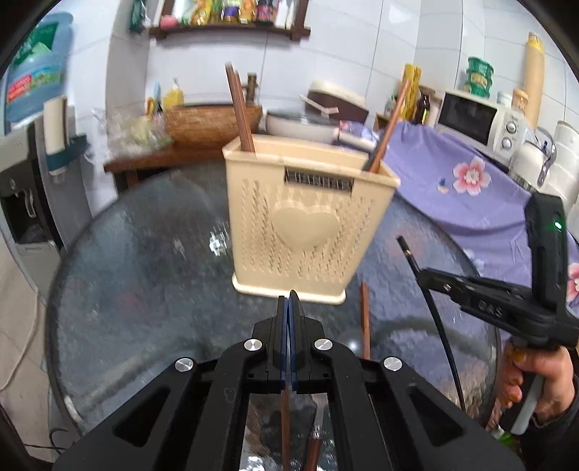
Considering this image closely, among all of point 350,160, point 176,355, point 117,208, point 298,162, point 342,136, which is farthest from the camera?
point 342,136

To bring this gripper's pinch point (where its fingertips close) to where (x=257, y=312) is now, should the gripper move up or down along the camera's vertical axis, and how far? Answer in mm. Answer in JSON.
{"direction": "down", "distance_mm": 40}

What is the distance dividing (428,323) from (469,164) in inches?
28.84

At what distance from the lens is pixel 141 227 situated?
0.313 m

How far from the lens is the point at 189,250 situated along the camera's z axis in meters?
0.291

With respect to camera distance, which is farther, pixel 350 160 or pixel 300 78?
pixel 300 78

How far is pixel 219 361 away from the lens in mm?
68

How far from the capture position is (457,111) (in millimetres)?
649

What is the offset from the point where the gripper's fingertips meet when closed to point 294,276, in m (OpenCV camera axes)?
(0.006, -0.001, 0.100)

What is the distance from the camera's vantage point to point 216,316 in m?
0.219

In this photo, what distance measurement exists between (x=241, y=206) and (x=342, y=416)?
16.3cm

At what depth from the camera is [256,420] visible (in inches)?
5.58

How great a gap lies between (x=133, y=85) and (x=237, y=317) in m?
1.065

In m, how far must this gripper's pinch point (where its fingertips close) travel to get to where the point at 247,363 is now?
0.062

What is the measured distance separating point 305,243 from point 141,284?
207 millimetres

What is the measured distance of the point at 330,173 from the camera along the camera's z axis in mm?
156

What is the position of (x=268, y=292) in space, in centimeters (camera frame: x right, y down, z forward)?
(-2.4, 5.6, 24.8)

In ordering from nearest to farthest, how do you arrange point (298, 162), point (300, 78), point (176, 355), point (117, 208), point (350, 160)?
1. point (298, 162)
2. point (176, 355)
3. point (350, 160)
4. point (117, 208)
5. point (300, 78)

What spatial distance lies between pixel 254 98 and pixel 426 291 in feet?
3.418

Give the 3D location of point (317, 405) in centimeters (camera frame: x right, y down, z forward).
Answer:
(2.5, 14.4, 15.8)

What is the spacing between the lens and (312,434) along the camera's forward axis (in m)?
0.136

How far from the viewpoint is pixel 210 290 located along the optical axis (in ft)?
0.805

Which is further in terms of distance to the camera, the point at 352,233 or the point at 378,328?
the point at 378,328

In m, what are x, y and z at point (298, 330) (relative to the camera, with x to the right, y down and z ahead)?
(0.004, 0.036, 0.088)

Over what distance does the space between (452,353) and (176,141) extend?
0.929 m

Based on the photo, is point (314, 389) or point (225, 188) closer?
point (314, 389)

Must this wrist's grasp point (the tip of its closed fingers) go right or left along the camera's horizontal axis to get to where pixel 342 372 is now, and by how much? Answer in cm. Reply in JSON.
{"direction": "right", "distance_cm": 1.8}
